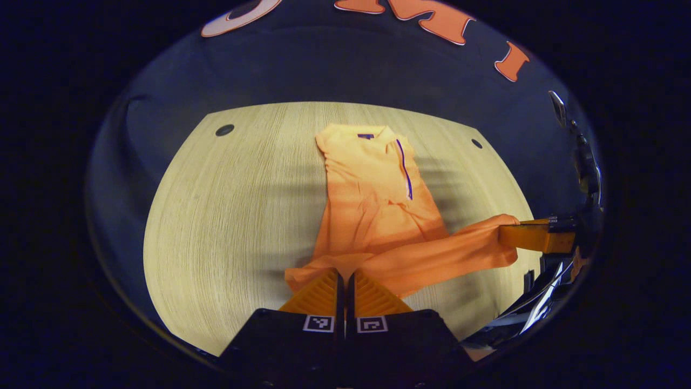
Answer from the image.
<question>Depth estimate for the orange polo shirt seen at column 377, row 210, please. (in metres)</question>
<answer>Approximately 0.281 m.</answer>
<question>Depth estimate for the pale wood-grain tabletop seen at column 227, row 215, please. (in metres)</question>
<answer>Approximately 0.244 m.</answer>
<question>I want to know how far the surface at column 303, row 79 is from the camera. (in metres)</question>
<answer>Approximately 0.360 m.</answer>
<question>Does the surface at column 412, row 194 fall at a range of less than 0.5 m from the camera? Reply YES or NO.</question>
<answer>YES.</answer>
<question>How far away from the viewer does the surface at column 206, row 186 sit? (in metres)</question>
<answer>Approximately 0.267 m.</answer>
<question>Give me the range from the camera to the surface at column 382, row 78. (in metres)</question>
<answer>Approximately 0.376 m.</answer>
<question>Estimate the real-world distance between the orange polo shirt seen at column 377, row 210 and the pale wood-grain tabletop seen at column 227, row 215. (in metres)</question>
<answer>Approximately 0.258 m.</answer>
